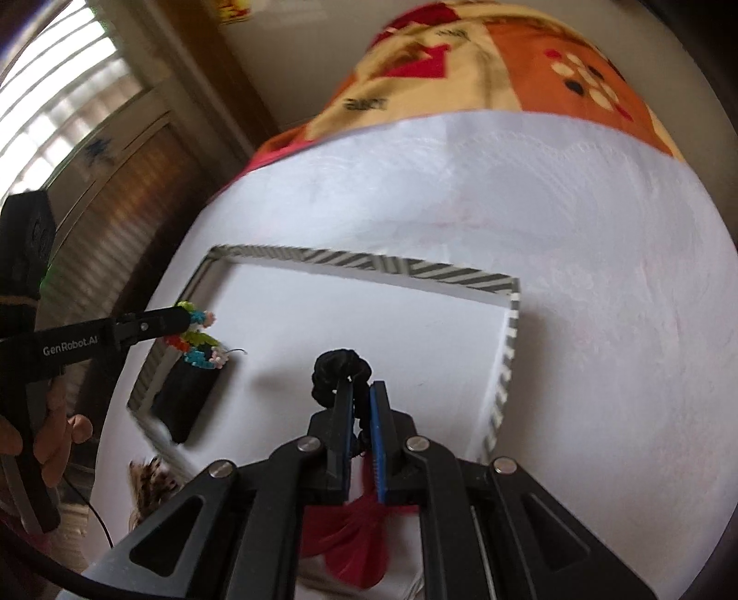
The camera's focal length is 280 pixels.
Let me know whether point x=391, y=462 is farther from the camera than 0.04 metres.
yes

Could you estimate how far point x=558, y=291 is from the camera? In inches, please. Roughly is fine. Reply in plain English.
The camera sees point x=558, y=291 at a depth of 7 inches.

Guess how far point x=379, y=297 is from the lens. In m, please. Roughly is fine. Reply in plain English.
Seen from the camera, point x=379, y=297 lies at a depth of 0.23 metres.

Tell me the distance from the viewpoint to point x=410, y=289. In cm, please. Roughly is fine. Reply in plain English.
From the lens, point x=410, y=289 is about 22 centimetres away.

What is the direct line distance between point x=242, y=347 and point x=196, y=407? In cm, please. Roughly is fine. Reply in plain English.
The distance from point x=242, y=347 to point x=196, y=407 is 7 centimetres.

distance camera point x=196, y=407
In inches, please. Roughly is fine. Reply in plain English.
From the lens, point x=196, y=407 is about 9 inches away.

